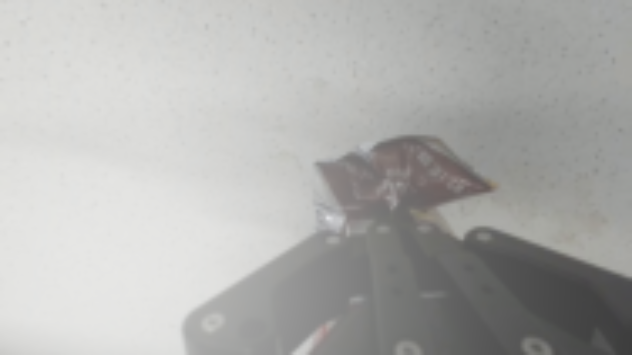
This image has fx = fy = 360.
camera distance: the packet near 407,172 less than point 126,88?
Yes.
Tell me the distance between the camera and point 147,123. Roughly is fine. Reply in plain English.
In camera coordinates, point 147,123 has a depth of 26 centimeters.
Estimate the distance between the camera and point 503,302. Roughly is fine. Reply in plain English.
In camera coordinates, point 503,302 has a depth of 8 centimeters.
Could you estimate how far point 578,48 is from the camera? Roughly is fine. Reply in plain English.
Along the camera's viewing axis, point 578,48 is 22 centimeters out.
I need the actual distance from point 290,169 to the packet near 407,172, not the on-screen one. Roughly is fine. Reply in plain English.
A string stretched from point 290,169 to the packet near 407,172 would measure 13 centimeters.
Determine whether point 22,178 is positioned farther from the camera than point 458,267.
Yes.
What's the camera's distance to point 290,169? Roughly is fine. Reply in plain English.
The distance between the camera and point 290,169 comes out to 27 centimeters.
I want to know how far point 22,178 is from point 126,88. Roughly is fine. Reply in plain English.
The Euclidean distance from point 22,178 to point 126,88 measures 12 centimeters.
